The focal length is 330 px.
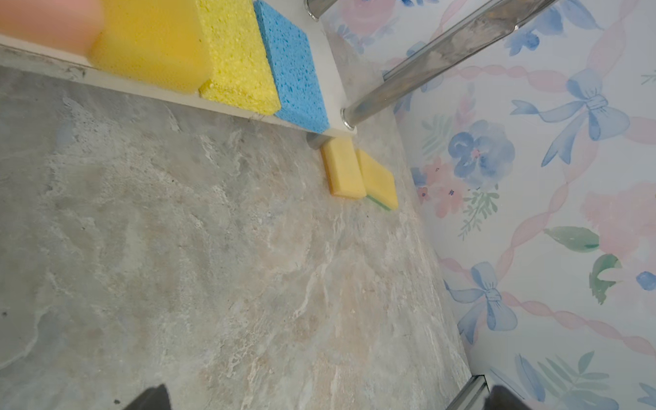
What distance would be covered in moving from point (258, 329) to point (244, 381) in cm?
4.3

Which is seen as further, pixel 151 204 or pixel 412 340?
pixel 412 340

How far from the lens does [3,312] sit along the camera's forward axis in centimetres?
17.9

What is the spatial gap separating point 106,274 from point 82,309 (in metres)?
0.024

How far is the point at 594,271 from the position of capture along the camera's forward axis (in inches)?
24.63

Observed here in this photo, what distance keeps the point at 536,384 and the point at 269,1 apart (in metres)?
0.805

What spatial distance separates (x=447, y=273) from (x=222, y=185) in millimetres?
636

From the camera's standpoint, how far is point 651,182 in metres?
0.590

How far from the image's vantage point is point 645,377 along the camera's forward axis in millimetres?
571

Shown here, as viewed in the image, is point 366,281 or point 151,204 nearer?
point 151,204

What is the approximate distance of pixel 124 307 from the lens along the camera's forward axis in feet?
0.738

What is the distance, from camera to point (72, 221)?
0.219 metres

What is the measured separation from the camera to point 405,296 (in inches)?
22.06

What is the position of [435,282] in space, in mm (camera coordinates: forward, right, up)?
(688, 227, -155)

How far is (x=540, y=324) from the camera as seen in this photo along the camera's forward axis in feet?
2.202

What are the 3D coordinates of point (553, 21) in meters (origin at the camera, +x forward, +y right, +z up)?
(0.719, 0.483, 0.365)

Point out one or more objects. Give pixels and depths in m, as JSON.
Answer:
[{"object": "chrome leg", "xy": [449, 52], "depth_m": 0.376}]

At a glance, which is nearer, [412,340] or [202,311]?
[202,311]
